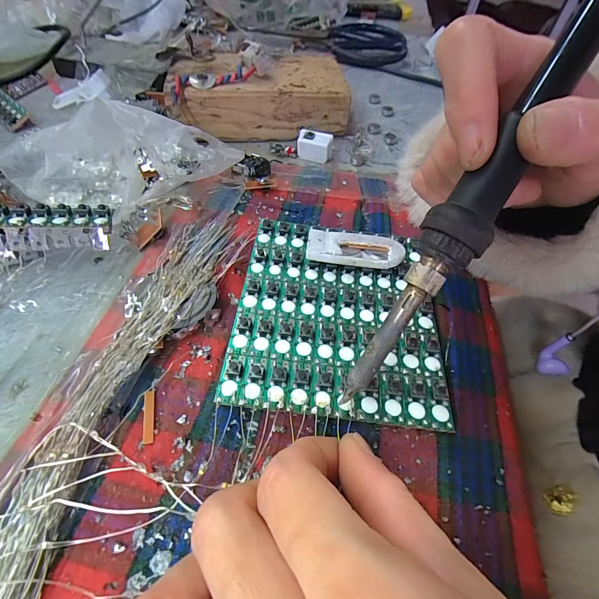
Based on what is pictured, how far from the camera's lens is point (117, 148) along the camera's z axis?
0.23m

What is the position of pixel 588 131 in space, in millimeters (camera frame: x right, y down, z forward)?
(88, -51, 104)

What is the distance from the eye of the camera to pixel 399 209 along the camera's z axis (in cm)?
23.3

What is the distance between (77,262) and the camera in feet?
0.64

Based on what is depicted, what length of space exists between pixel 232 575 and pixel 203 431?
72 mm

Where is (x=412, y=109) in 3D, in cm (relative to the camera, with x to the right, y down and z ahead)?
(11.4, -19.3, 34.6)

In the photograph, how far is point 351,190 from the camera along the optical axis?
0.801ft

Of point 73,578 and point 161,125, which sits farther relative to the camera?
point 161,125

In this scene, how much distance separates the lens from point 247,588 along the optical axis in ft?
0.24

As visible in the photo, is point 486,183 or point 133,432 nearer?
point 486,183

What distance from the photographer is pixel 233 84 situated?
25.8cm

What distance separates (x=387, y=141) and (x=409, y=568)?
30.9cm

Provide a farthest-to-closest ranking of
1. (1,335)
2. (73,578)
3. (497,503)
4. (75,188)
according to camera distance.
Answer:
(75,188), (1,335), (497,503), (73,578)

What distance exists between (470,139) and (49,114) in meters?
0.35

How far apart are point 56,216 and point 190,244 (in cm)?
6.9

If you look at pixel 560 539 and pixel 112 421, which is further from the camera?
pixel 560 539

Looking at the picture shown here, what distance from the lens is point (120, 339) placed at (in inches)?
5.84

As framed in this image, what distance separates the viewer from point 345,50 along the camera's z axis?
1.331ft

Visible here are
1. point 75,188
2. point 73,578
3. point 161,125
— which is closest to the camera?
point 73,578

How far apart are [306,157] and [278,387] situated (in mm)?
200

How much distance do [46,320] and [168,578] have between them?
0.467 feet

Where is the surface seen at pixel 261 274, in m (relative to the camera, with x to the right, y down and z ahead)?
(-0.020, -0.013, 0.176)

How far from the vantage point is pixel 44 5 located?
1.253 ft
